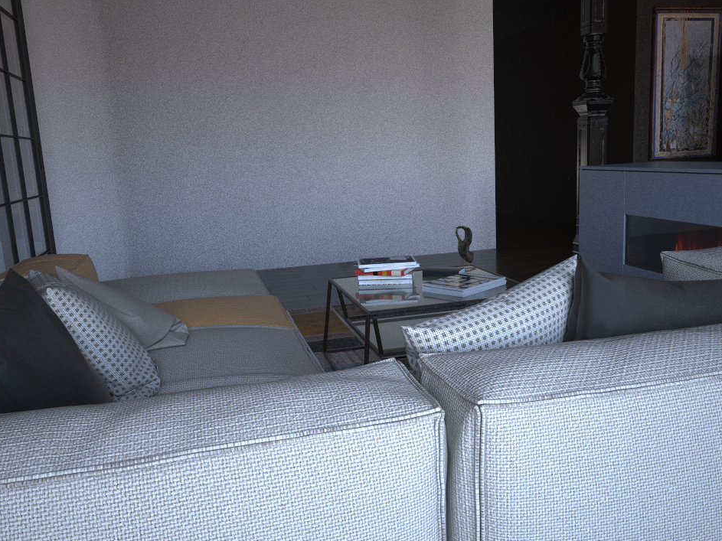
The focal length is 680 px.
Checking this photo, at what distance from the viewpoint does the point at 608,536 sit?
1.03m

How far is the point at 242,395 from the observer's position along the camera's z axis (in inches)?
40.5

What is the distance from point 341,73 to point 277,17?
2.33 feet

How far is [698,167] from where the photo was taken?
3496mm

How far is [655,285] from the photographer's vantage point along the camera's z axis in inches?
55.3

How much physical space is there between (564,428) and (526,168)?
8392 mm

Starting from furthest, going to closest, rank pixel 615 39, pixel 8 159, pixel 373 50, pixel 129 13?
pixel 615 39
pixel 373 50
pixel 129 13
pixel 8 159

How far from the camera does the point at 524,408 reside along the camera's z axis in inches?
39.8

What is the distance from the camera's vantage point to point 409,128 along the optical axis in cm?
622

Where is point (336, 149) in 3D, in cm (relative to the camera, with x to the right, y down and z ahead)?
(-22, -108, 609)

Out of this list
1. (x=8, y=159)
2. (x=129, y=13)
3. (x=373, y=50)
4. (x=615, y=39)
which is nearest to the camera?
(x=8, y=159)

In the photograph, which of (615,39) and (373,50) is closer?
(373,50)

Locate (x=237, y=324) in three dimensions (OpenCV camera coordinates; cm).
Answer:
(-47, 20, 257)

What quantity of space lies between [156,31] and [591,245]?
151 inches

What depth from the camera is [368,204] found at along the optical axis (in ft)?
20.5

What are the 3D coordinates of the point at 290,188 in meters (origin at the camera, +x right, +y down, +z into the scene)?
(-0.62, -0.73, 6.05)

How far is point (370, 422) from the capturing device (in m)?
0.96

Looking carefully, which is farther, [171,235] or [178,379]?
[171,235]

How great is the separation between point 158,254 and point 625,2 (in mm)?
5109

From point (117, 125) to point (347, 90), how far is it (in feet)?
6.46

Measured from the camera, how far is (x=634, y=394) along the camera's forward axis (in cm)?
106

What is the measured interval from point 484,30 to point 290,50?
1799mm
